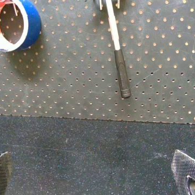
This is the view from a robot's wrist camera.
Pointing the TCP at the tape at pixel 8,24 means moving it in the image up.
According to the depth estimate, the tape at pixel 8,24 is 33.4 centimeters from the camera.
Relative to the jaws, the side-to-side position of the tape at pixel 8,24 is 16.4 centimeters left.
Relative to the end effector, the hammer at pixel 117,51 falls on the right.
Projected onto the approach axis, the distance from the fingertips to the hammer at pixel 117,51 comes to 24.5 centimeters.
